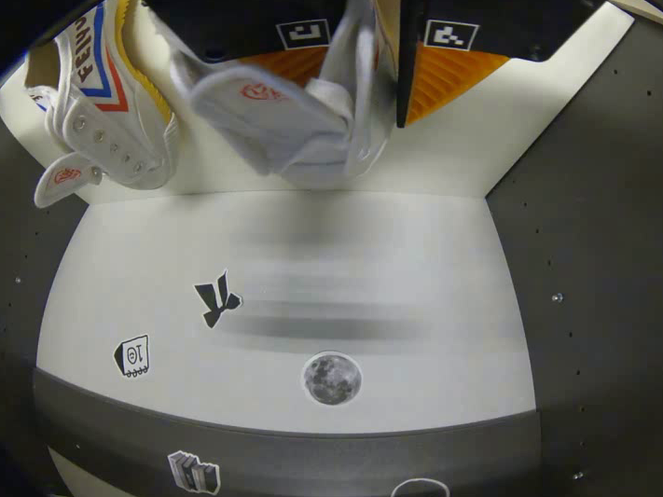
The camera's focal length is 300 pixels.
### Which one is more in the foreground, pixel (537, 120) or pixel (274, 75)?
pixel (274, 75)

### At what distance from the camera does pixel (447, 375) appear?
~7.4in

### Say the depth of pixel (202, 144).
~8.7in

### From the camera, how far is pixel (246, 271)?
~9.8in

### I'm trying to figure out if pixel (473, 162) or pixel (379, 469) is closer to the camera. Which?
pixel (379, 469)

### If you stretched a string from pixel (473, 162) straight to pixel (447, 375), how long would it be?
~8.0in

